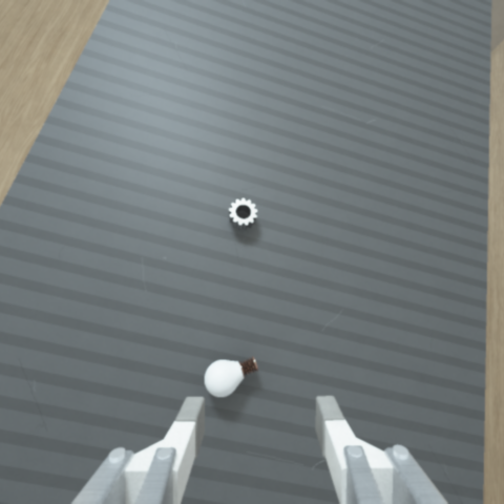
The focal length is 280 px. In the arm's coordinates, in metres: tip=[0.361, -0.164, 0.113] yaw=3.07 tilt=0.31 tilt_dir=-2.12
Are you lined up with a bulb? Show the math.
Bulb: pixel (227, 375)
Going straight down, the gripper lands at: (240, 370)
Gap right in the picture ≈ -0.011 m
Gap up in the picture ≈ -0.002 m
Picture right, in the arm's axes = (cos(yaw), sin(yaw)) = (cos(3.07), sin(3.07)) = (-0.997, 0.072)
Picture up, in the arm's axes = (-sin(yaw), cos(yaw)) = (-0.072, -0.997)
Move = gap right × picture right + gap up × picture up = -0.011 × (-0.997, 0.072) + (-0.002) × (-0.072, -0.997) = (0.011, 0.001) m
New position = tip + move = (0.361, -0.164) + (0.011, 0.001) = (0.372, -0.163) m
Distance to move = √(0.011² + 0.001²) = 0.011 m
Lined up (within 0.02 m)? 0.011 < 0.02, so yes
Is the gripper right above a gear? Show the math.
Gear: pixel (243, 208)
Going straight down, the gripper lands at: (240, 370)
Gap right in the picture ≈ 0.001 m
Gap up in the picture ≈ 0.153 m
Picture right, in the arm's axes = (cos(yaw), sin(yaw)) = (cos(3.07), sin(3.07)) = (-0.997, 0.072)
Picture up, in the arm's axes = (-sin(yaw), cos(yaw)) = (-0.072, -0.997)
Move = gap right × picture right + gap up × picture up = 0.001 × (-0.997, 0.072) + 0.153 × (-0.072, -0.997) = (-0.012, -0.152) m
New position = tip + move = (0.361, -0.164) + (-0.012, -0.152) = (0.349, -0.316) m
Distance to move = √((-0.012)² + (-0.152)²) = 0.152 m
Lined up (within 0.02 m)? 0.152 ≥ 0.02, so no
